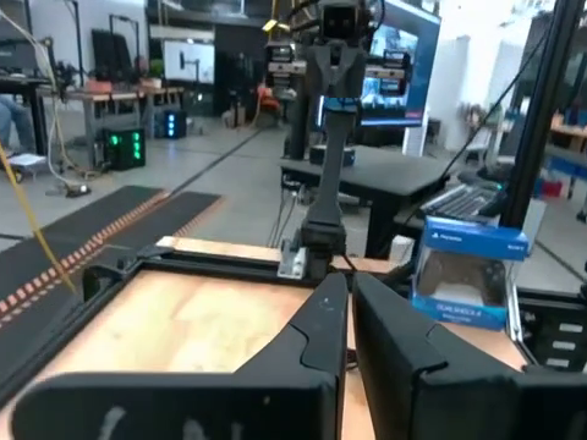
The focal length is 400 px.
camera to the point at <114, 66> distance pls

roughly 5.15 meters

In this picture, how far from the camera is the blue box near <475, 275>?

roughly 0.70 meters

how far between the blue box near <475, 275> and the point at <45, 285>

roughly 2.33 meters

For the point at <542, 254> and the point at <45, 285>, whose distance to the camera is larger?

the point at <542, 254>

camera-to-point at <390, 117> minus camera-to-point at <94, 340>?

roughly 0.80 meters

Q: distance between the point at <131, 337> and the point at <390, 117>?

roughly 1.14 meters

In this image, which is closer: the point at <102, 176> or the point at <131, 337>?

the point at <131, 337>

